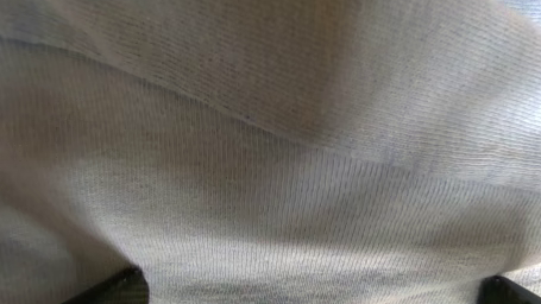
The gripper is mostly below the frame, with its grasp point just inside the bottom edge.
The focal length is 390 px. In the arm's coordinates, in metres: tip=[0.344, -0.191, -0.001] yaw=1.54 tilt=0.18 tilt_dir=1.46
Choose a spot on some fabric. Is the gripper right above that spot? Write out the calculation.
Fabric: pixel (270, 118)
Where the gripper would land: (311, 286)
Offset right in the image ~ -0.008 m
Offset up in the image ~ 0.046 m
Image right, in the arm's axes = (cos(yaw), sin(yaw)) = (cos(1.54), sin(1.54)) = (0.031, 1.000)
Image up, in the arm's axes = (-sin(yaw), cos(yaw)) = (-1.000, 0.031)
Move = offset right * image right + offset up * image up = -0.008 * (0.031, 1.000) + 0.046 * (-1.000, 0.031) = (-0.046, -0.007) m
Goal = tip + move = (0.344, -0.191) + (-0.046, -0.007) = (0.298, -0.198) m
Distance to move = sqrt((-0.046)**2 + (-0.007)**2) = 0.047 m
Lined up (within 0.02 m)? 0.047 >= 0.02, so no
